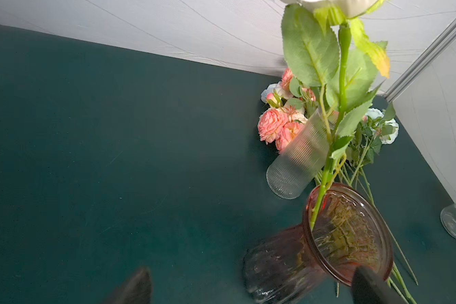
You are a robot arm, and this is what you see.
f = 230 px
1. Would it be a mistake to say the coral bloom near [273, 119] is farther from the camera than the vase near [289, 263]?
no
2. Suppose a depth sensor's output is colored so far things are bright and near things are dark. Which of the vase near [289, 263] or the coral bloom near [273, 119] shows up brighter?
the coral bloom
